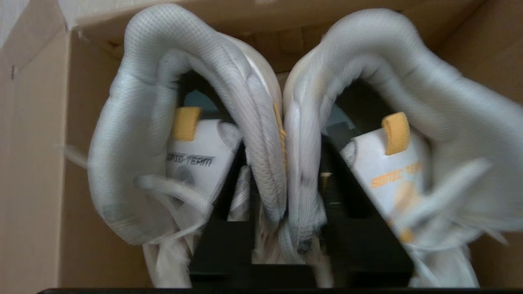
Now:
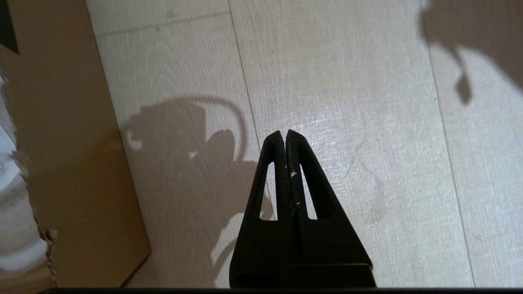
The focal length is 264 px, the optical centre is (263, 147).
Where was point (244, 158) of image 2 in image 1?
out of view
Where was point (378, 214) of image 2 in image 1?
out of view
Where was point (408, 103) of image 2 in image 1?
out of view
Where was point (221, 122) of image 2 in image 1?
out of view
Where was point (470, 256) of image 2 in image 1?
out of view
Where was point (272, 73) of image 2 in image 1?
out of view
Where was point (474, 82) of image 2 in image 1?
out of view
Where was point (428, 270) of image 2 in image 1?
out of view
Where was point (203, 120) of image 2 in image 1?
out of view
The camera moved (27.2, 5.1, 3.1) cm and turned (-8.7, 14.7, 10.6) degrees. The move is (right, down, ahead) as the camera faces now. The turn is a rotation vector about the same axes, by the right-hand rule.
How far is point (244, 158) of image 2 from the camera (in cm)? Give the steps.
Same point in image 1: out of view, so can't triangulate
Depth by eye: about 29.3 cm
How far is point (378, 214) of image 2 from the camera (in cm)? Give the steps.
Same point in image 1: out of view, so can't triangulate
Depth by eye: about 30.6 cm
